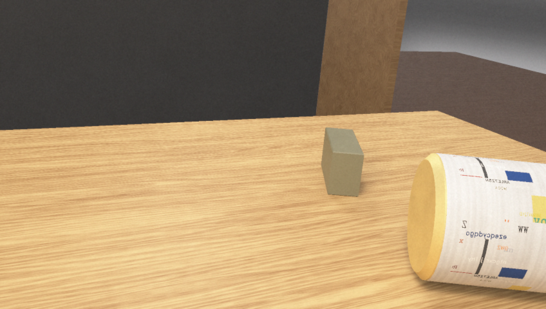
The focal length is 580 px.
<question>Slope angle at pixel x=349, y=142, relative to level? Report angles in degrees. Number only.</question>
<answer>0</answer>
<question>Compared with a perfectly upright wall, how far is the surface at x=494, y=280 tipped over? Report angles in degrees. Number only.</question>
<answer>36</answer>
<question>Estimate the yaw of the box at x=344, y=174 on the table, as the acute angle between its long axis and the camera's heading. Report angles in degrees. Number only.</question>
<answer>1</answer>
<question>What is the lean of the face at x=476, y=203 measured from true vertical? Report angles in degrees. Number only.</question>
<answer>38</answer>
